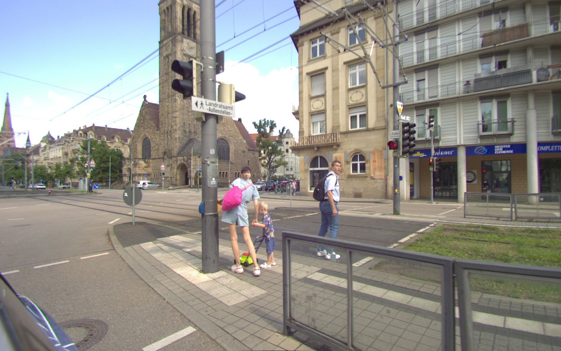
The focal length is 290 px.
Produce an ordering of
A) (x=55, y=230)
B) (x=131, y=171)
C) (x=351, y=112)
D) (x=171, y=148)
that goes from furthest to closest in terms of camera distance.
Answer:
(x=131, y=171) → (x=171, y=148) → (x=351, y=112) → (x=55, y=230)

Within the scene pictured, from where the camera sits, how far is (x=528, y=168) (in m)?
20.8

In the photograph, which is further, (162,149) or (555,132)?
(162,149)

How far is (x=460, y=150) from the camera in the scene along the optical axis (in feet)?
76.8

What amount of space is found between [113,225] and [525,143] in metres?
23.2

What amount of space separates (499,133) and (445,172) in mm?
11760

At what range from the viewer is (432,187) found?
24.7 m

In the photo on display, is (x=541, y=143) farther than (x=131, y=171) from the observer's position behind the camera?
No

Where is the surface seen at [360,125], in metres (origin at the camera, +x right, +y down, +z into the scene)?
(7.23, -4.08, 25.05)

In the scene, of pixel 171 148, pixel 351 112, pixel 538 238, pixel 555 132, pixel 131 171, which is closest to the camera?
pixel 538 238

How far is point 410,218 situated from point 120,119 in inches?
894

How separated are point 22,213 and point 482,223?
62.2 ft

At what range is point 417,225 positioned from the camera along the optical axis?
896cm

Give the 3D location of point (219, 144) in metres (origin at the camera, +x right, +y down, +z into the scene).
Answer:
(-14.39, -7.37, 74.21)

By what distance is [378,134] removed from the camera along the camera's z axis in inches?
922

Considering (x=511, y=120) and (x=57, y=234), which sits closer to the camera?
(x=57, y=234)

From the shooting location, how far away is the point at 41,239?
736 centimetres

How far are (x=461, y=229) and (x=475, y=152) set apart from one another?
47.4 feet

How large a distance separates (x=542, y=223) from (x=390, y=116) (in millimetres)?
15350

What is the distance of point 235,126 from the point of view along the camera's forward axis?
77623mm

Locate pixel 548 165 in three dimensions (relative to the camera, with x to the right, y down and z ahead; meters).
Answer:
(22.36, -0.68, 23.96)

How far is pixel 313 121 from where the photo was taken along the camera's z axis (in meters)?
27.8

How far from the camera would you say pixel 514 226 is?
8306 mm
